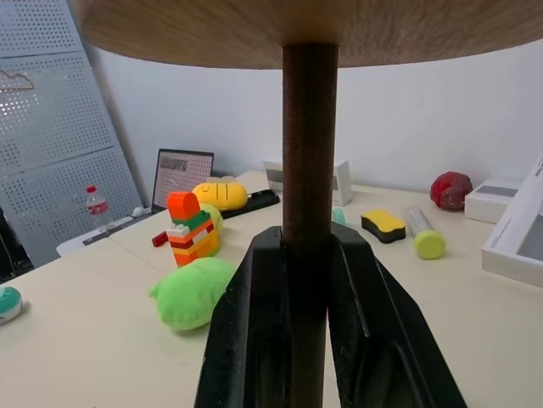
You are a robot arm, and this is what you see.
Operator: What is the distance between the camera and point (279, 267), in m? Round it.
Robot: 0.07m
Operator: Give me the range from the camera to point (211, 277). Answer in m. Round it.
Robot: 0.36m
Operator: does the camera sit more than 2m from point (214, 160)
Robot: no
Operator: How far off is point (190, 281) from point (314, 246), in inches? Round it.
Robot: 12in
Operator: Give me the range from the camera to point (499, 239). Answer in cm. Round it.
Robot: 35cm
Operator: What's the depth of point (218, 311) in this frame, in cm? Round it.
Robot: 7cm
